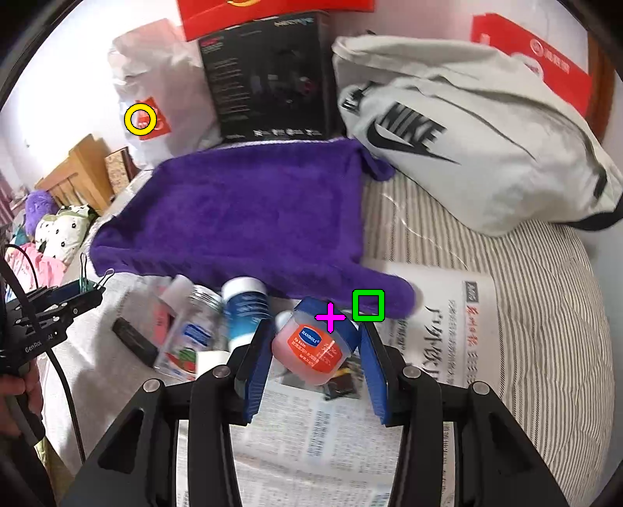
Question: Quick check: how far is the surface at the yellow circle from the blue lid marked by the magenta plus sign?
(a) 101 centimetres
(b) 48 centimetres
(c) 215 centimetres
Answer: b

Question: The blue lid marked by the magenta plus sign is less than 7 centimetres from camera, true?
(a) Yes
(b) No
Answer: b

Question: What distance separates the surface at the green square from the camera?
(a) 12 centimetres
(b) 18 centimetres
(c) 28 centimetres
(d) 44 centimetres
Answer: b

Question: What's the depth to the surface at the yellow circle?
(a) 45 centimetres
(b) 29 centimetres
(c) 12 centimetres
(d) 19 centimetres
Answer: b

